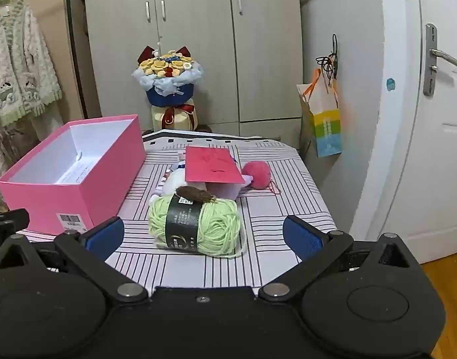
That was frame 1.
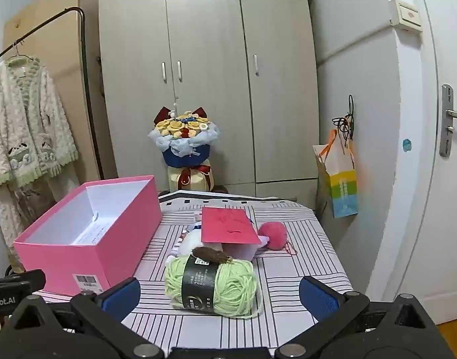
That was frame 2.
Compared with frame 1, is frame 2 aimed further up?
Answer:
yes
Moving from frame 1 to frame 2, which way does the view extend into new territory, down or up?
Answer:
up
